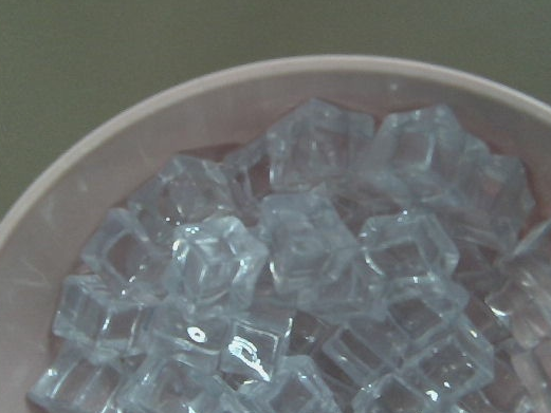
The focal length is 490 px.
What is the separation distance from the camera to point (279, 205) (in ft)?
0.532

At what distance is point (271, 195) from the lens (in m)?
0.163

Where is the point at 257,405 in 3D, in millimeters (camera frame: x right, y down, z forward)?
(-6, 68, 167)

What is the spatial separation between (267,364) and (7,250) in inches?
3.53

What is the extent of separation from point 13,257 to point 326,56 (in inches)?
5.44

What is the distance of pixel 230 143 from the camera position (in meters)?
0.169

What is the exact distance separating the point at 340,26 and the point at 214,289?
0.391 ft

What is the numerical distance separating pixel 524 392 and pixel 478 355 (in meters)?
0.019

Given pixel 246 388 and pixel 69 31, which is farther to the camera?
pixel 69 31

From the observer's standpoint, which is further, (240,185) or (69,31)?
(69,31)

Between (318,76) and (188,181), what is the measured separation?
0.179ft

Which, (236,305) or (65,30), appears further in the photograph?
(65,30)

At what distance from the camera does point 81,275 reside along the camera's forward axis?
0.167m

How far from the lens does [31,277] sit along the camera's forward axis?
159 millimetres

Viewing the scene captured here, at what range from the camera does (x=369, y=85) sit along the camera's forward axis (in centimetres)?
15.9

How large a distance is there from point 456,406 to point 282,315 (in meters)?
0.066

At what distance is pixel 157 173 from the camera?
0.166 m

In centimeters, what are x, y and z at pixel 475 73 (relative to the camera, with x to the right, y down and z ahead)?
(8.2, -5.4, 19.9)

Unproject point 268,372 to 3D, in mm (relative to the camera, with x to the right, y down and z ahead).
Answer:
(-2, 56, 167)

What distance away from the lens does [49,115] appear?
0.715ft

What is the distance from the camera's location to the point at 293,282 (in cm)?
16.3
